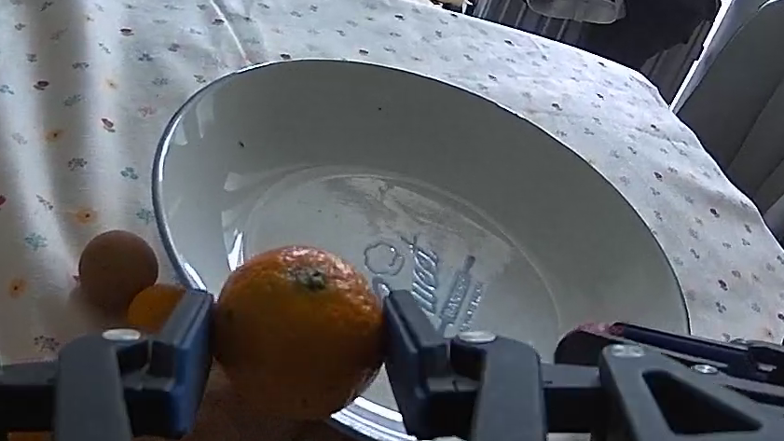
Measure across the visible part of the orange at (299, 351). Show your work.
Physical size ≈ 3.5 cm
Edge pixels: (299, 246), (299, 420)
Apparent size = 420 - 246 = 174 px
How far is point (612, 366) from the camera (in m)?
0.089
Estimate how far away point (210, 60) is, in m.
0.354
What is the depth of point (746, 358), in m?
0.172
